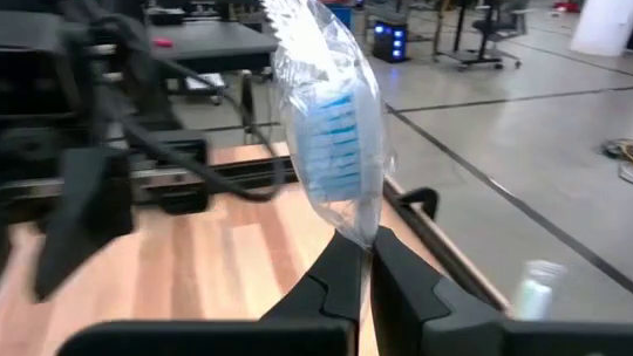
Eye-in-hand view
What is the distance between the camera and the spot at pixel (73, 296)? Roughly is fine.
48 centimetres or so.
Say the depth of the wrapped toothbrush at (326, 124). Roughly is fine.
Its depth is about 10 centimetres.
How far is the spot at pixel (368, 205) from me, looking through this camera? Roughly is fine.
The camera is 10 centimetres from the spot at pixel (368, 205).
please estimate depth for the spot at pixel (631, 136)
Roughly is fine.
The camera is 308 centimetres from the spot at pixel (631, 136).
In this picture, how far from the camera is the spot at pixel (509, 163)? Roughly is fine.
The depth is 264 centimetres.
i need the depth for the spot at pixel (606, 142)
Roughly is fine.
It's 299 centimetres away.
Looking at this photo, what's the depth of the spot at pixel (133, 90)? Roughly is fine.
Estimated at 34 centimetres.
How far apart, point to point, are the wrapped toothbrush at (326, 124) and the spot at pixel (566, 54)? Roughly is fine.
roughly 651 centimetres
